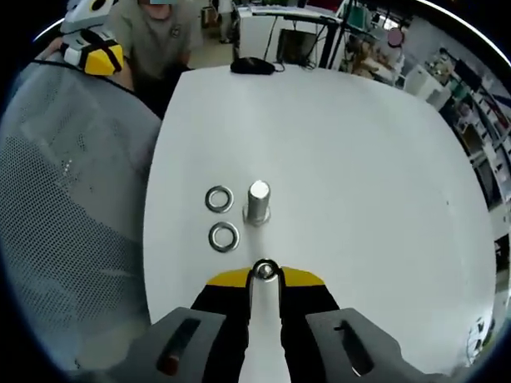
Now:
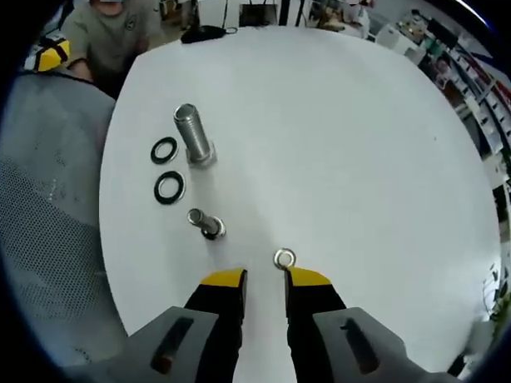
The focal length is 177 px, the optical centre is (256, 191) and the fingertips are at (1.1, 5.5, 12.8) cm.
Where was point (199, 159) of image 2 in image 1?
[254, 219]
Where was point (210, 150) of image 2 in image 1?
[265, 214]
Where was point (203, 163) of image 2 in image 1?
[257, 223]
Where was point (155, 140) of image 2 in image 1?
[208, 184]
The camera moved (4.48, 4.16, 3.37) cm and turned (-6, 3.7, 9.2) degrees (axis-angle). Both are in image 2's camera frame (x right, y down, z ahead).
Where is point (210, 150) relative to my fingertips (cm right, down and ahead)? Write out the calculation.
Match in image 1: (265, 214)
Lens distortion: small
Without the rotation = (265, 214) rotated by (6, -3.7, -9.2) degrees = (256, 195)
Parallax in x = 256 - 210 = 46 px
Pixels from centre = 256 - 256 = 0 px
Depth = (focal length × move right - pixels from centre × move ahead) / parallax = (177 × 4.48 - 0 × 3.37) / 46 = (792.96 - 0) / 46 = 792.96 / 46 = 17.2 cm
Right of the camera ≈ -4.7 cm
Down from the camera ≈ -4.2 cm
From the fingertips = (right, down, depth) - fingertips = (-4.7, -4.2, 17.2) - (1.1, 5.5, 12.8) = (-5.8, -9.7, 4.4) cm
If I closed now, would that point be between the fingertips? no
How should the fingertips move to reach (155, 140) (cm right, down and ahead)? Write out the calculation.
Match in image 1: (208, 184)
Lens distortion: too large to triangulate
Depth by eye ≈ 18.4 cm
Right of the camera ≈ -12.3 cm
Down from the camera ≈ -6.3 cm
From the fingertips = (right, down, depth) - fingertips = (-12.3, -6.3, 18.4) - (1.1, 5.5, 12.8) = (-13.4, -11.8, 5.6) cm
If I closed now, would that point be between the fingertips? no
